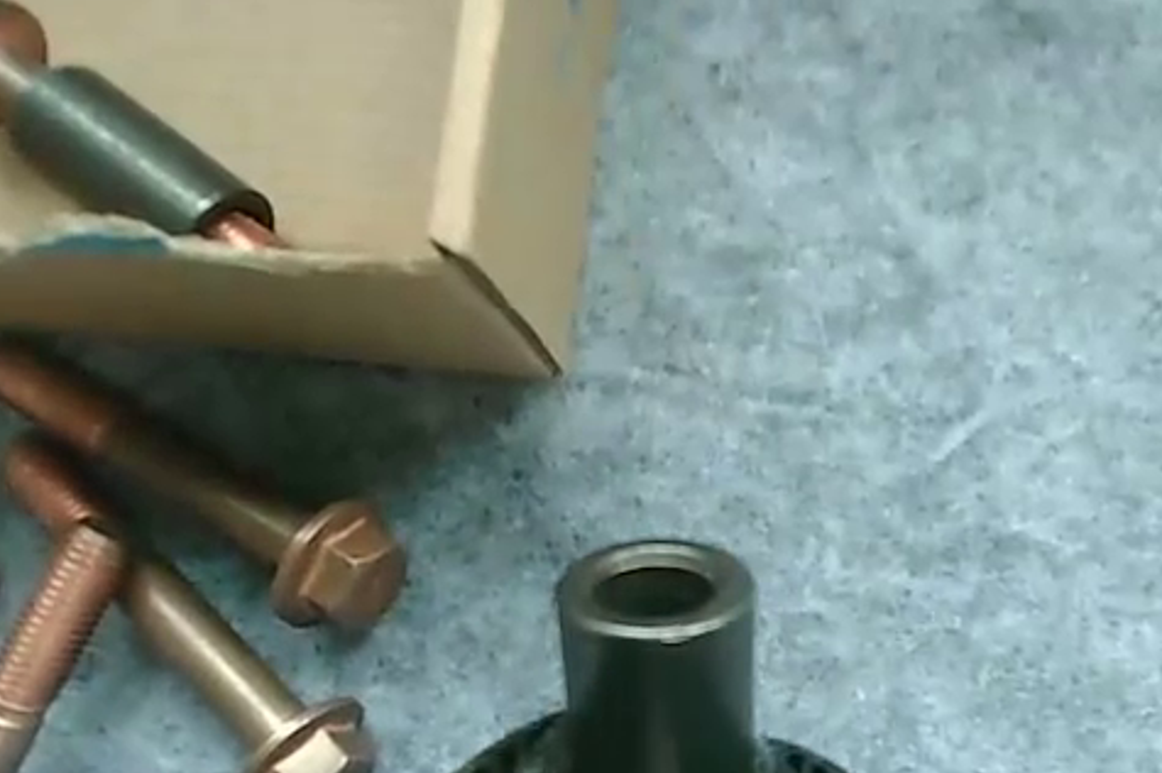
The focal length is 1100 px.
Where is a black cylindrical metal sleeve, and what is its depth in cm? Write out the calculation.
Pixel: (651, 656)
Edges: (573, 731), (754, 731)
Size in pixels = 754 - 573 = 181 px
Actual size: about 1.8 cm
Depth = focal length * actual size / size in pixels = 1100 * 1.8 / 181 = 10.9 cm
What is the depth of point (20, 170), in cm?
17.8
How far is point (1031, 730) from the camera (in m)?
0.156
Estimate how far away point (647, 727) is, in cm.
10.4
